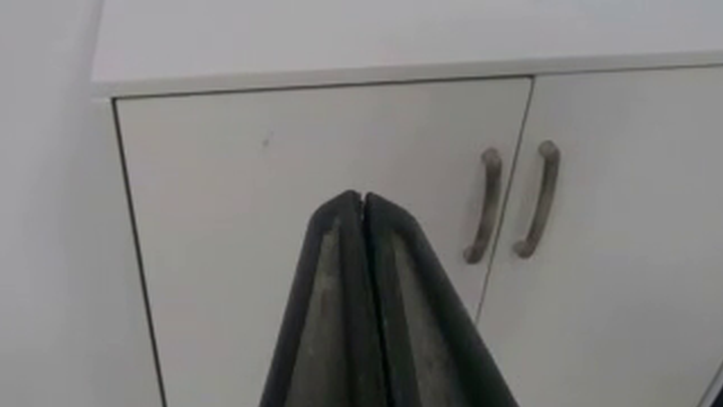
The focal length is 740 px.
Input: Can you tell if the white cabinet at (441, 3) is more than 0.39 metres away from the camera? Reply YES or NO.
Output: YES
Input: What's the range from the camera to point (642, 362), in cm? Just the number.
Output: 66.9
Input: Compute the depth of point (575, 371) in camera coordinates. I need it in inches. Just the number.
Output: 25.9
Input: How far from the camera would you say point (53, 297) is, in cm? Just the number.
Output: 81.7
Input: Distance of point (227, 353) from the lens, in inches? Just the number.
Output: 21.7
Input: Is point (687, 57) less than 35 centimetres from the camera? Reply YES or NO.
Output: NO
